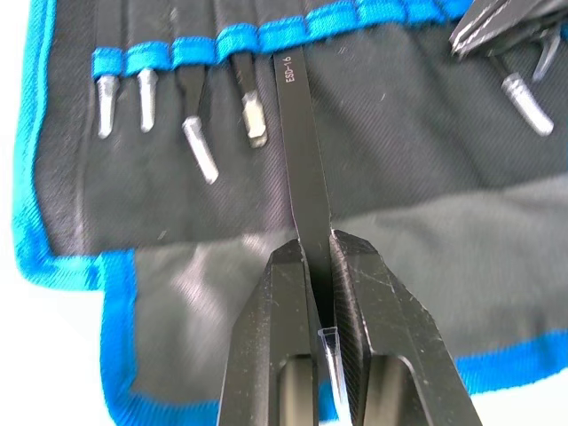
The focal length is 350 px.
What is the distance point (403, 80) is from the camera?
0.130 m

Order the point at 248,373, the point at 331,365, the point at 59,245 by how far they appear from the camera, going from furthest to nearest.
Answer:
1. the point at 59,245
2. the point at 331,365
3. the point at 248,373

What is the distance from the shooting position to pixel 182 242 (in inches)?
4.65

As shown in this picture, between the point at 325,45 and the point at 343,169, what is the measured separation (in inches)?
2.06

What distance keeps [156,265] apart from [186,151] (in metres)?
0.043

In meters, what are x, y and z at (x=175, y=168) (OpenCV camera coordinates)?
(-0.040, -0.016, 0.127)

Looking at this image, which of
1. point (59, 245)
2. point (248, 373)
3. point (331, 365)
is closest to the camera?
point (248, 373)

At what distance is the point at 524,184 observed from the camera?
116 millimetres

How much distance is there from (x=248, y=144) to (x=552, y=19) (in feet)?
0.377

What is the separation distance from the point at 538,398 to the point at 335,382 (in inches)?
2.59

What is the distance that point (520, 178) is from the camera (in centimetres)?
11.7

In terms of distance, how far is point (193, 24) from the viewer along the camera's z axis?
148 mm

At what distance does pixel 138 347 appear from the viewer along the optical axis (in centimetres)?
10.5

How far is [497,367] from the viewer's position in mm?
101

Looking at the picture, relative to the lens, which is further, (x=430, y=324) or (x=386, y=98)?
(x=386, y=98)

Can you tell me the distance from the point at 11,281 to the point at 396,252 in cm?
12.9

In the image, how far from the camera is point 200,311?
4.13 inches

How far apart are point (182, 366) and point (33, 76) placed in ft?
0.434

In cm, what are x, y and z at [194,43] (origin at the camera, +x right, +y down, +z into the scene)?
(-3.7, -7.0, 14.3)

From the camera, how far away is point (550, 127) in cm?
12.2

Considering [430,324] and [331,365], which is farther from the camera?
[331,365]

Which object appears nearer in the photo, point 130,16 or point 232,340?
point 232,340

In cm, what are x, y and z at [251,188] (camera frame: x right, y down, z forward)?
(-1.2, -0.9, 12.5)
